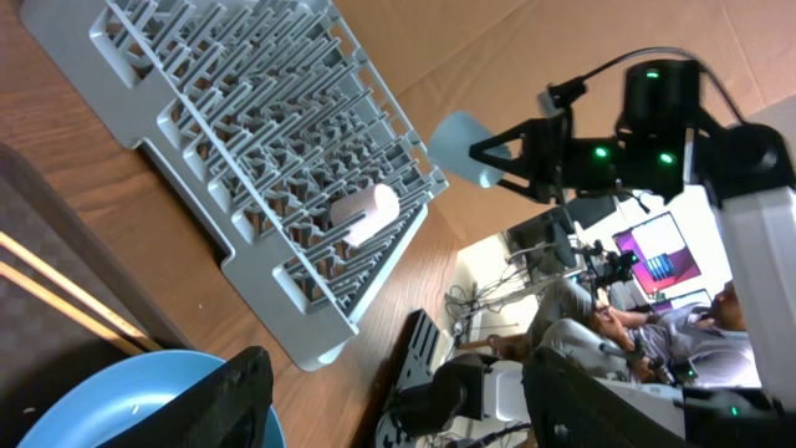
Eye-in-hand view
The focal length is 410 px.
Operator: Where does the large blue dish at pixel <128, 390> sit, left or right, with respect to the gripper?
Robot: It's left for the large blue dish at pixel <128, 390>.
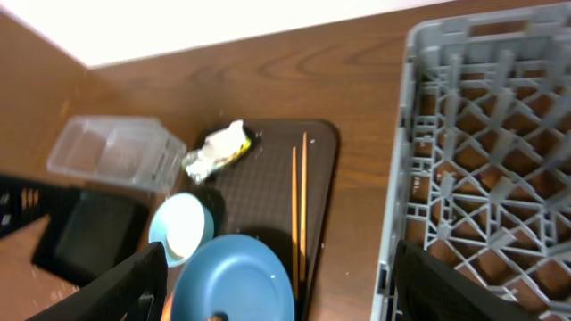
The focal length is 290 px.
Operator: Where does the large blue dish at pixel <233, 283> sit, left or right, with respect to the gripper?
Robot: It's left for the large blue dish at pixel <233, 283>.
